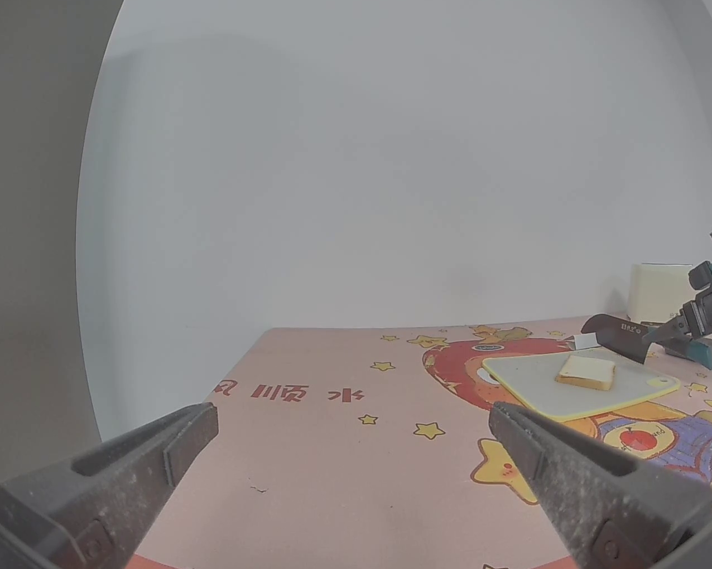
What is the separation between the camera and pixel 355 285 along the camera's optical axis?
2.207 feet

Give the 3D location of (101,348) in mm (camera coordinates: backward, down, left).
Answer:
(-627, 188, 696)

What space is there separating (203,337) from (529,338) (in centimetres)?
74.0

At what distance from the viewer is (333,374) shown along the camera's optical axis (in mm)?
416

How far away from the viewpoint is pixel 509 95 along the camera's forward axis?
663mm

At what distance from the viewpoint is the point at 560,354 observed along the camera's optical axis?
1.476ft

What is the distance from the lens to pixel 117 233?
60.7 cm

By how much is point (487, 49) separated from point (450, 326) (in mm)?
796

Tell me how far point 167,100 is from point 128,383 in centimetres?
77.5

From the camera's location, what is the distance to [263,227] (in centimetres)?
64.3

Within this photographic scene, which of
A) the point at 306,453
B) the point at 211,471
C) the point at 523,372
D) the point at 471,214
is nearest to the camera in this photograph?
the point at 211,471

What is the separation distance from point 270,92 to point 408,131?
0.356m

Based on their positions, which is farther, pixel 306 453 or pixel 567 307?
pixel 567 307

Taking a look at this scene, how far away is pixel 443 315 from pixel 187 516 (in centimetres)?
64.3

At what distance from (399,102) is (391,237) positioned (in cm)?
34.5

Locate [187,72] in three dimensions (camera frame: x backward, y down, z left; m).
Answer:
(-0.586, -0.567, 0.450)

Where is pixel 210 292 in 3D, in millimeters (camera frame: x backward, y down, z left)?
(-644, 23, 345)

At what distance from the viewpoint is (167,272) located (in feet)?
2.067

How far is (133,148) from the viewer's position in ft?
1.940

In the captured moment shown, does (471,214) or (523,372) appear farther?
(471,214)

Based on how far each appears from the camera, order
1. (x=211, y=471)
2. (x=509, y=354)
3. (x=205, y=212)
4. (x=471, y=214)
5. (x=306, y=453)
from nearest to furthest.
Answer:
(x=211, y=471), (x=306, y=453), (x=509, y=354), (x=205, y=212), (x=471, y=214)

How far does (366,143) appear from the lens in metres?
0.647
